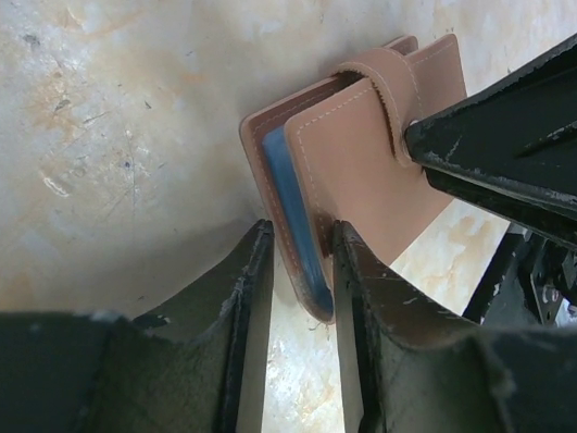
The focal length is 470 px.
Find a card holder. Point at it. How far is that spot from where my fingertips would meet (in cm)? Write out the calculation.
Where the fingertips would meet: at (302, 233), depth: about 14.9 cm
Card holder: at (334, 166), depth: about 14.8 cm
Ahead = object depth - fingertip depth = 14.8 - 14.9 = -0.1 cm
Right of the fingertips: about 1.0 cm
Down from the fingertips: about -2.1 cm
Total distance = sqrt(ahead^2 + right^2 + down^2) = sqrt((-0.1)^2 + 1.0^2 + (-2.1)^2) = 2.3 cm
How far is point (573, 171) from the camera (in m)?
0.128
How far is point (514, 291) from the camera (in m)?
0.311
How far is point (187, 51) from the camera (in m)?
0.132
